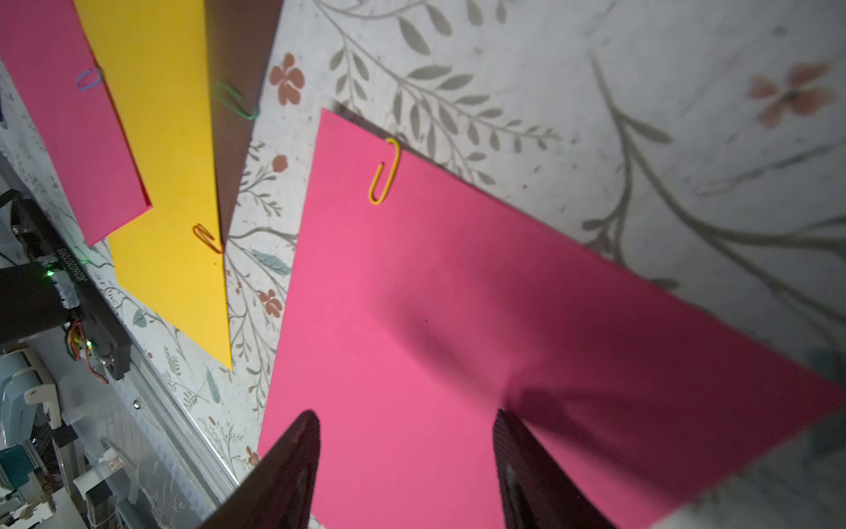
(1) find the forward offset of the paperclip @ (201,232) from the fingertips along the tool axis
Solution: 8.7 centimeters.
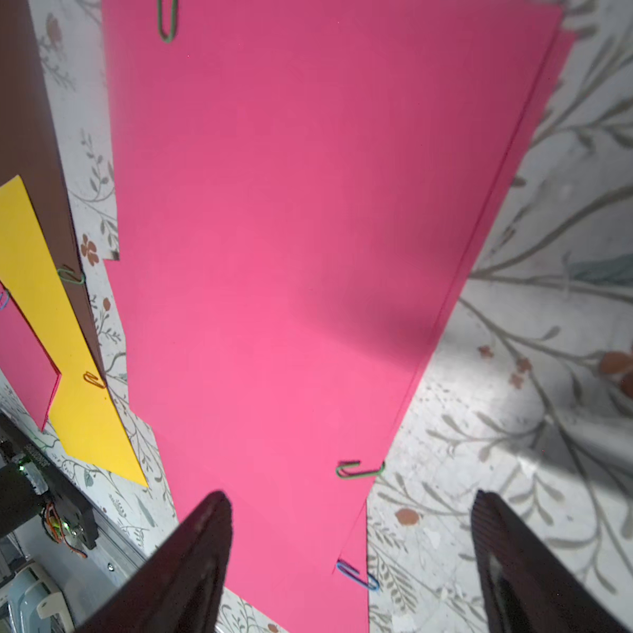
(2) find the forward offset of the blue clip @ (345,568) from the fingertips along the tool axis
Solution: 3.5 centimeters.
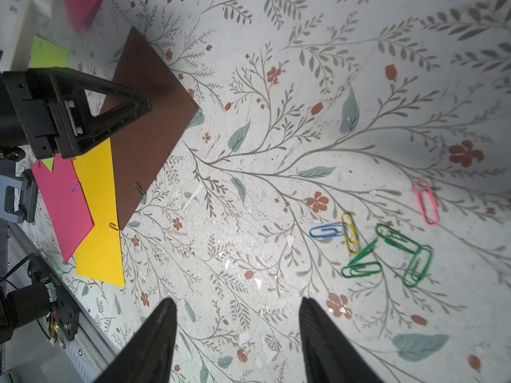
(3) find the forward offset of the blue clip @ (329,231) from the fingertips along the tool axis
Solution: 8.1 centimeters.
